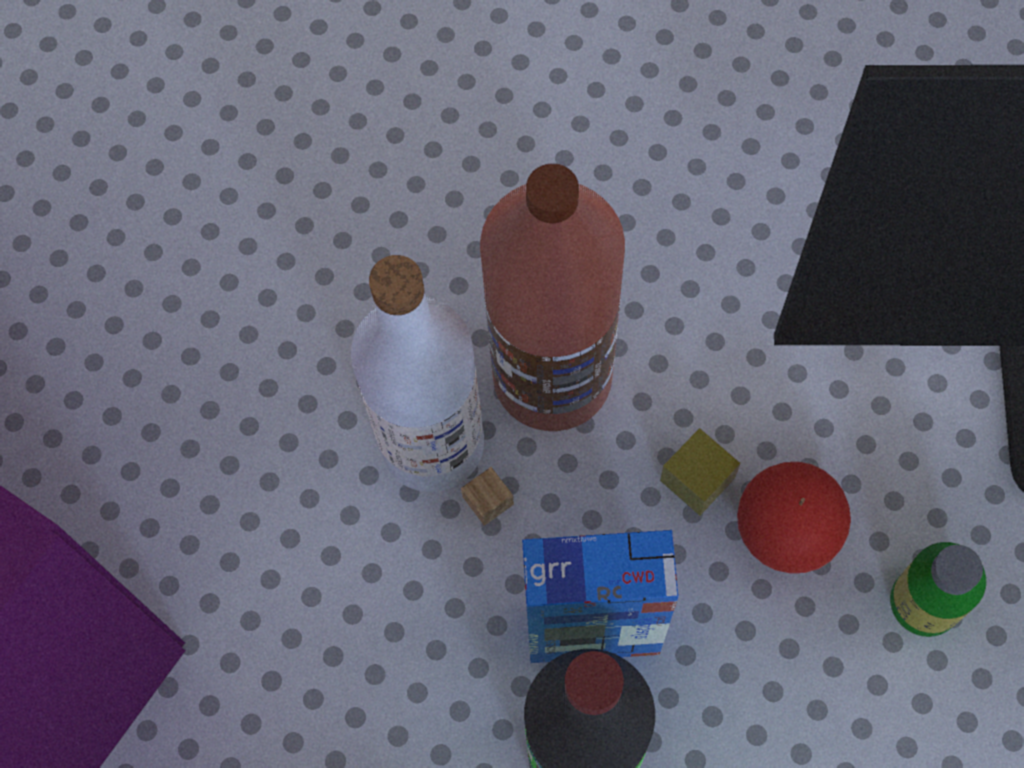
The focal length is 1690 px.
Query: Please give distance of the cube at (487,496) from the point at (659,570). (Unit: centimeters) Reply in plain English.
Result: 21.6 centimeters
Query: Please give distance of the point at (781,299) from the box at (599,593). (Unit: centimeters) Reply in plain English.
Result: 35.5 centimeters
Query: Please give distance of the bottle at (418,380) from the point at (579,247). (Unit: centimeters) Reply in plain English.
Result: 12.9 centimeters
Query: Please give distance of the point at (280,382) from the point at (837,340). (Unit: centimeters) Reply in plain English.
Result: 40.6 centimeters
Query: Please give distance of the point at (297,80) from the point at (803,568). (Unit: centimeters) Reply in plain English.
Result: 54.8 centimeters
